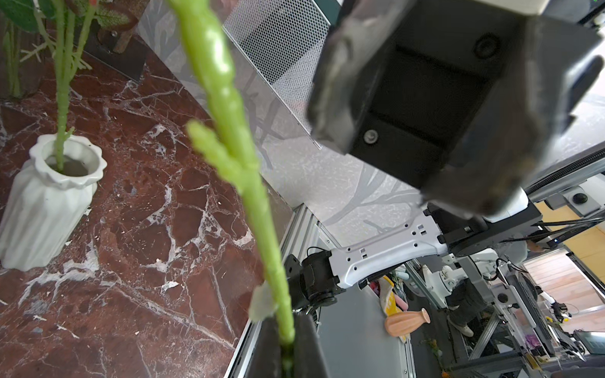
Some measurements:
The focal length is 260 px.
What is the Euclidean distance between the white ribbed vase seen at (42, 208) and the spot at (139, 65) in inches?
19.8

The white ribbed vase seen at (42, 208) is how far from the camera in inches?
8.5

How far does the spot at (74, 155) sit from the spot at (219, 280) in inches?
12.4

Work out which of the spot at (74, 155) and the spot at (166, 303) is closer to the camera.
spot at (74, 155)

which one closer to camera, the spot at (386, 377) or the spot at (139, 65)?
spot at (139, 65)

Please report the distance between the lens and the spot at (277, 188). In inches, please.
33.3

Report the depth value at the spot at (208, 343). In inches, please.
16.0

